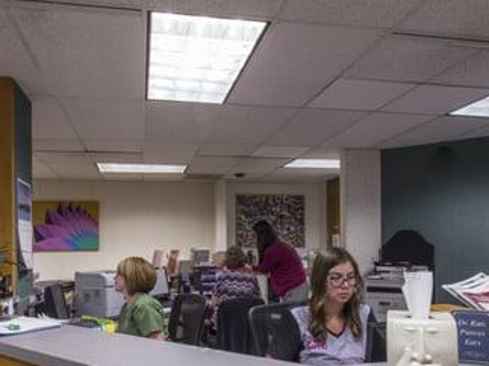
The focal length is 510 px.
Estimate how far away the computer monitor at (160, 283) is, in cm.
622.7
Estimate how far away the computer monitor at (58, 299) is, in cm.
399.6
